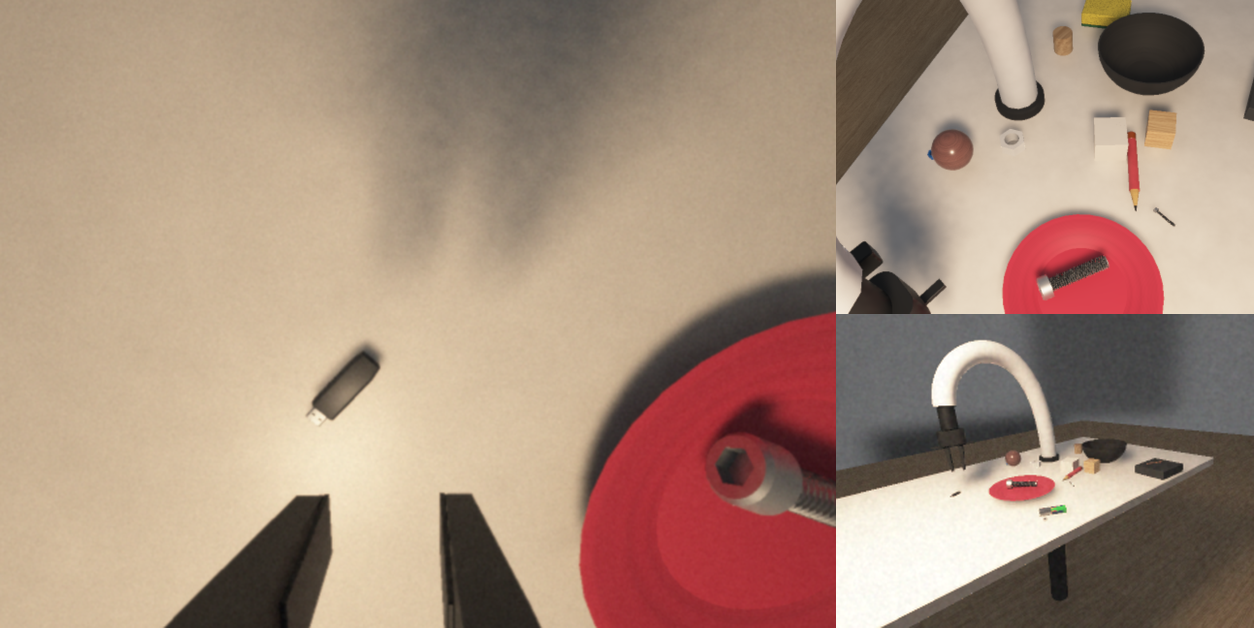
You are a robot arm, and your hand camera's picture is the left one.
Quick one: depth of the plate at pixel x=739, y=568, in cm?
19.7
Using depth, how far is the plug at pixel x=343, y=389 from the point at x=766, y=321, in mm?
191
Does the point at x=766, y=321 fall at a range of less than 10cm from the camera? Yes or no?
No.
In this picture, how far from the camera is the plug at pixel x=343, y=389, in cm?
17.0
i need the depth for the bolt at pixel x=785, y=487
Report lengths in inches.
6.0
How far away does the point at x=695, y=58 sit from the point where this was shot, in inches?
5.9
